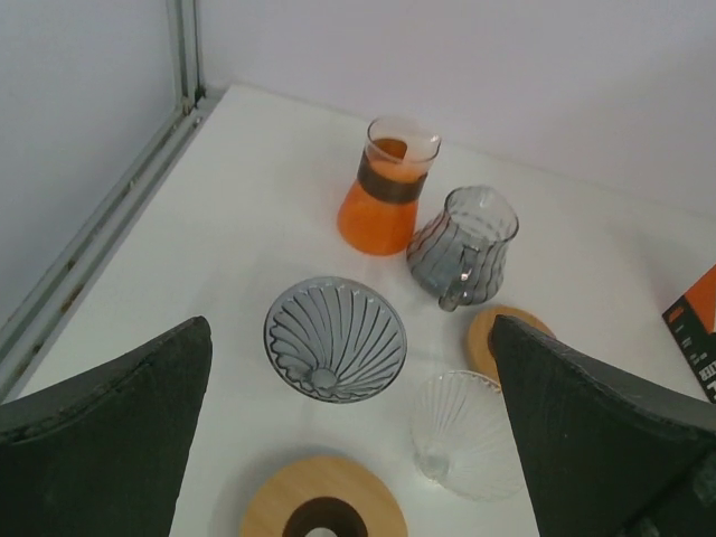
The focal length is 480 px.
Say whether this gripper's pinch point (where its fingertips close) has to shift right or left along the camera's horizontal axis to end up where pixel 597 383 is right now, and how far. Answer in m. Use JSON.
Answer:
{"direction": "right", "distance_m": 0.047}

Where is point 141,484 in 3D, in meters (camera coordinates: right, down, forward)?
(-0.046, 0.046, 0.101)

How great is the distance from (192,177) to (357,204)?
200mm

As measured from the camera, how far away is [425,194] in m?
0.617

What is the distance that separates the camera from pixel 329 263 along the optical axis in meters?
0.515

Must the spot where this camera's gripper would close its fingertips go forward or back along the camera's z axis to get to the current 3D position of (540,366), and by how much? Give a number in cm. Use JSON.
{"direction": "back", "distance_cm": 3.7}

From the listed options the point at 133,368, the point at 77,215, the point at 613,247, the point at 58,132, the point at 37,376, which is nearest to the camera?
the point at 133,368

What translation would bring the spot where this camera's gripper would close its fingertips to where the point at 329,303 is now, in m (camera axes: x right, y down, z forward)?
(-0.022, 0.011, 0.250)

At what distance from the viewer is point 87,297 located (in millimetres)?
434

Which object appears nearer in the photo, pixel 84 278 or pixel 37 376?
pixel 37 376

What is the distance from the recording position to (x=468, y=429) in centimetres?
42.7

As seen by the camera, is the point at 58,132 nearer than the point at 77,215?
Yes

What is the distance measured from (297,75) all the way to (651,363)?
0.559 m

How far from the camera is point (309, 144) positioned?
2.073ft

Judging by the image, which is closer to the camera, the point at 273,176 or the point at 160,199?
the point at 160,199

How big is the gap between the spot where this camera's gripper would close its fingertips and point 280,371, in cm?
19.9

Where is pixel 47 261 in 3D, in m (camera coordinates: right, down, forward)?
(-0.311, -0.007, 0.477)

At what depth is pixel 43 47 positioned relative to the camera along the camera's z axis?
15.56 inches

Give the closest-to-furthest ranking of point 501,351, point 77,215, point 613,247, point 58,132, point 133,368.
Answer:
point 133,368 → point 501,351 → point 58,132 → point 77,215 → point 613,247

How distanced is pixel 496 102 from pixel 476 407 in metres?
0.404

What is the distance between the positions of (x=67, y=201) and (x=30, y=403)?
476 millimetres

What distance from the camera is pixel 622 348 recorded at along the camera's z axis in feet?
1.714

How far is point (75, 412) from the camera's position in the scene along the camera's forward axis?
0.258 feet

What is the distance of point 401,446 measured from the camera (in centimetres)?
40.6

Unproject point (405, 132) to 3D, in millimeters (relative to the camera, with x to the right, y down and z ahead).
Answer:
(47, -135, 477)

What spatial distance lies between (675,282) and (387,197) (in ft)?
1.325
